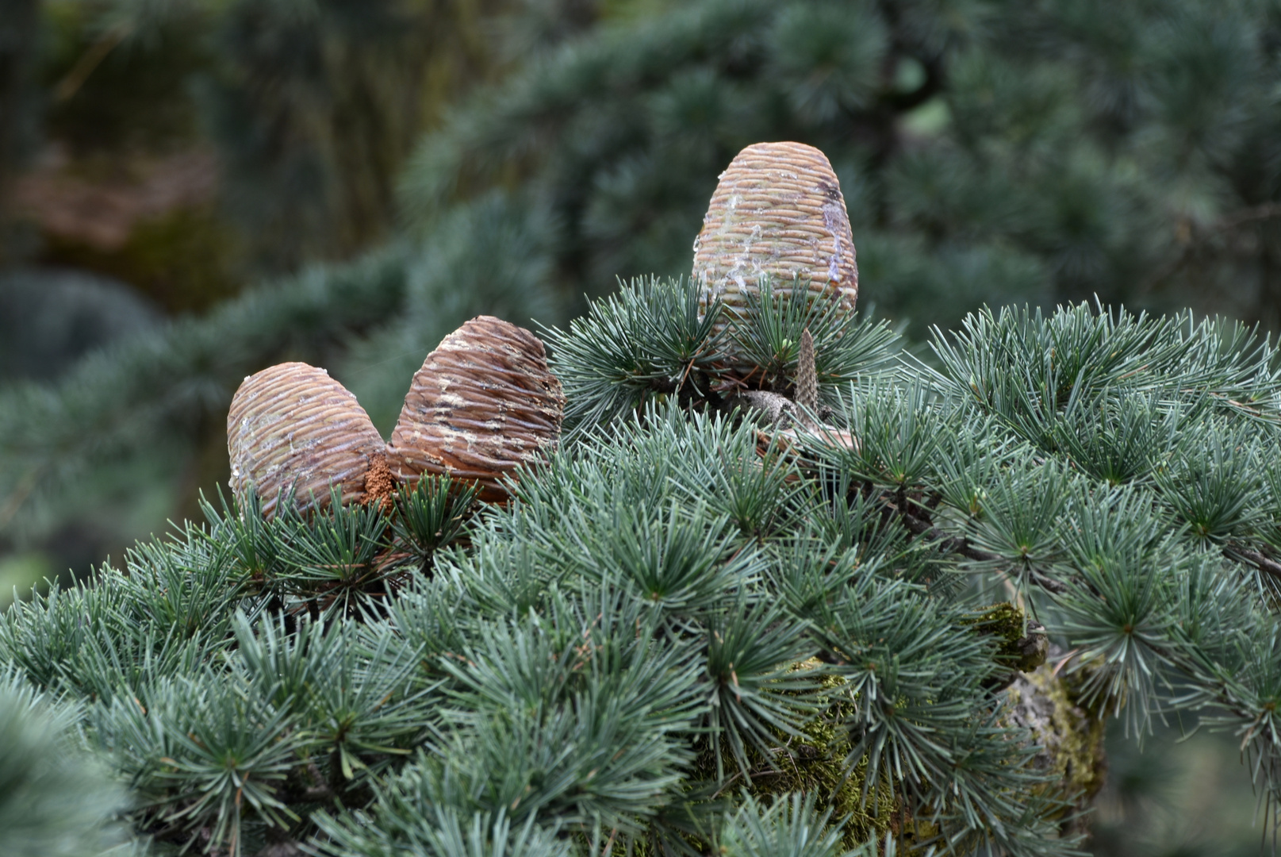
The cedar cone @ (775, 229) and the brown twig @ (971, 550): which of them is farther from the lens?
The cedar cone

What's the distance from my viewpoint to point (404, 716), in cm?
Around 38.0 cm

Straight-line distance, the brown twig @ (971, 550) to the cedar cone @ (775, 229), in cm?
Around 15.0 cm

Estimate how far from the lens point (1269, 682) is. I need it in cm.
Around 37.7 cm

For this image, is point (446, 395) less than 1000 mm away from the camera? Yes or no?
Yes

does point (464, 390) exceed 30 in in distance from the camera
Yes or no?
No

